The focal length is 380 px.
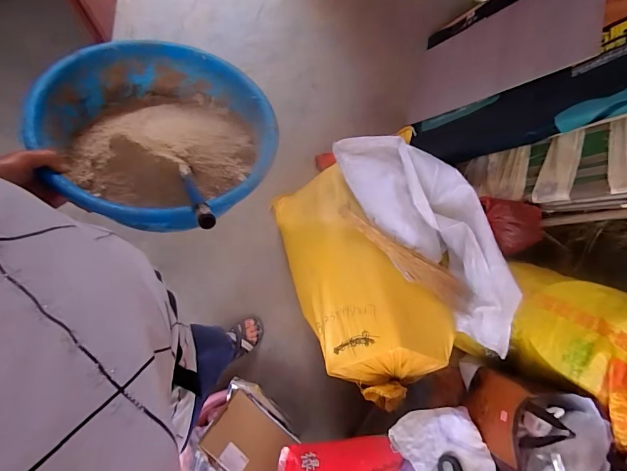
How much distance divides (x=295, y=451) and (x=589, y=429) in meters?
0.715

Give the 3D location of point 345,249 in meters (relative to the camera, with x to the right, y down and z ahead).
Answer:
(0.093, 0.041, 1.130)

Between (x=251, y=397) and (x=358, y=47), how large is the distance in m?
1.649

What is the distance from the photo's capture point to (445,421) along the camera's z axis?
3.281 ft

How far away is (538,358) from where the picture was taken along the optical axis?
39.74 inches

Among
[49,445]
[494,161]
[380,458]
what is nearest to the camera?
[49,445]

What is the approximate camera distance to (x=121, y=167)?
1.977ft

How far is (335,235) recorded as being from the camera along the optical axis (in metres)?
1.144

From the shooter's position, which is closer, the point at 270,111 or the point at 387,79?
the point at 270,111

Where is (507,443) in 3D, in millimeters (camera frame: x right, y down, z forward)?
(464, 497, 916)

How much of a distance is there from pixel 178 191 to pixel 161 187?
28 mm

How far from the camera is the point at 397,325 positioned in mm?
1100

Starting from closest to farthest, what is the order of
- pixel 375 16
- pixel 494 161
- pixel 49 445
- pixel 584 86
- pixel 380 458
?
pixel 49 445 < pixel 380 458 < pixel 584 86 < pixel 494 161 < pixel 375 16

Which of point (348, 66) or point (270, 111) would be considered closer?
point (270, 111)

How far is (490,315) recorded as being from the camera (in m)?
1.098

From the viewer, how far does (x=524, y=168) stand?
127.1cm

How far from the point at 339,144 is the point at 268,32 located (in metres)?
0.830

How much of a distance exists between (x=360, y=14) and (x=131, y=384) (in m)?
2.040

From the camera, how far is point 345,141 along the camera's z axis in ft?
3.997

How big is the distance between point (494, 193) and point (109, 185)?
1.188 m

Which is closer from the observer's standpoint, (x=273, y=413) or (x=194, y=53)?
(x=194, y=53)

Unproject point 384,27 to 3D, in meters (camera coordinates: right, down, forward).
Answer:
(0.347, -1.018, 1.877)

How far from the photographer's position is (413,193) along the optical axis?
1192 millimetres
